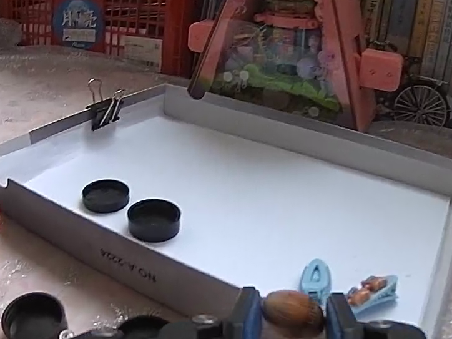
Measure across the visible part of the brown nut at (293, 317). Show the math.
Physical span ≈ 1.5 cm
Opposite edges: (293, 290), (293, 338)
Span in pixels = 338 - 290 = 48 px
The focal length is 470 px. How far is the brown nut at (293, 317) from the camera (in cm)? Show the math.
Distance from the camera = focal length · physical span / span in pixels = 470 · 1.5 / 48 = 14.7 cm
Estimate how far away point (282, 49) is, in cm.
43.7
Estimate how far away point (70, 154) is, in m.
0.34
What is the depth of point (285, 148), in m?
0.42
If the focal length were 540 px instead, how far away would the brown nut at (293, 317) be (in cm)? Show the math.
Distance from the camera = focal length · physical span / span in pixels = 540 · 1.5 / 48 = 16.9 cm
